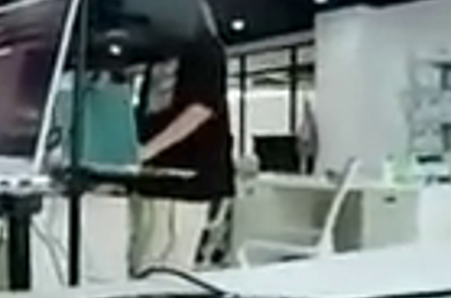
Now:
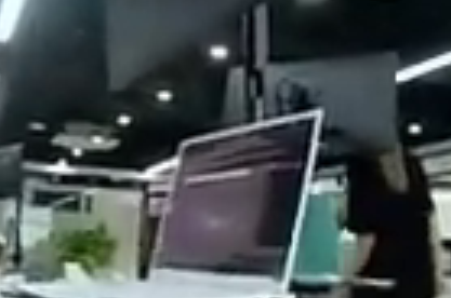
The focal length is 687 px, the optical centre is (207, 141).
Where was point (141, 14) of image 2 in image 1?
out of view
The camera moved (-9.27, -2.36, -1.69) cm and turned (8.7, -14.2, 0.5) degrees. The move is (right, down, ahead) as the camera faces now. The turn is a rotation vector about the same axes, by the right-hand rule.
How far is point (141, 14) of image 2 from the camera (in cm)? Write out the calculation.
Match in image 1: out of view, so can't triangulate
Depth by eye ≈ 112.1 cm
